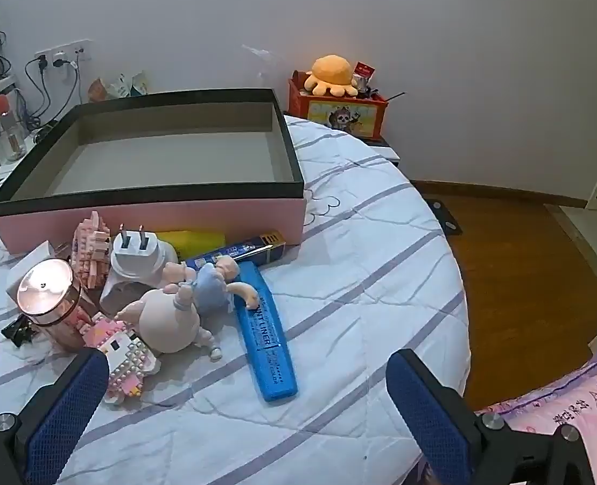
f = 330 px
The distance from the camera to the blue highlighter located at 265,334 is 7.9 in.
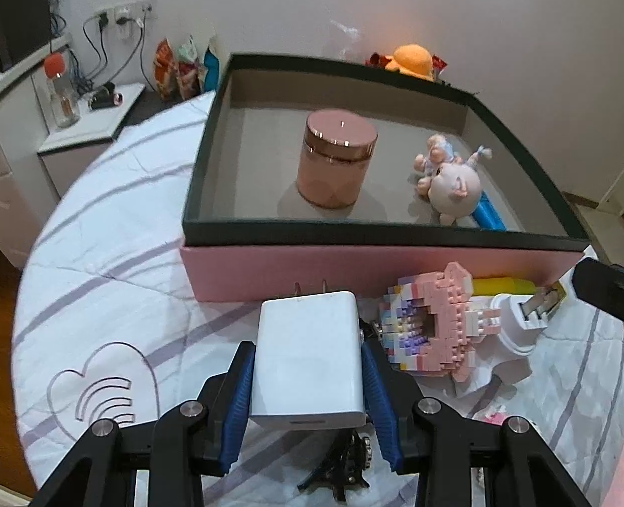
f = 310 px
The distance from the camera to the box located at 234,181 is 8.4 in.
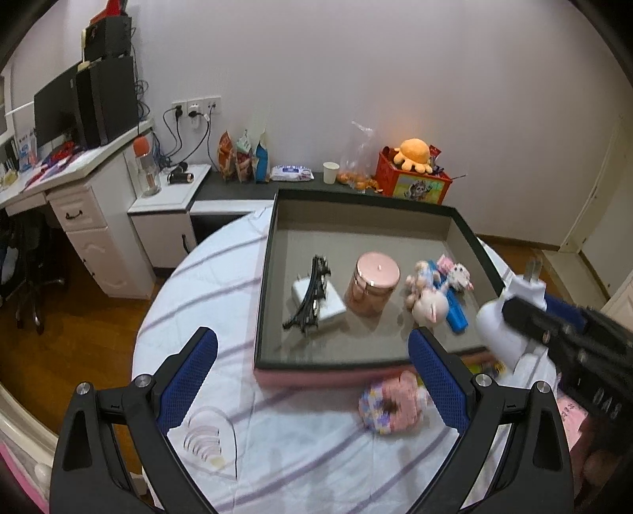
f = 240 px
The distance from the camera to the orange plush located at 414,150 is 36.7 in.
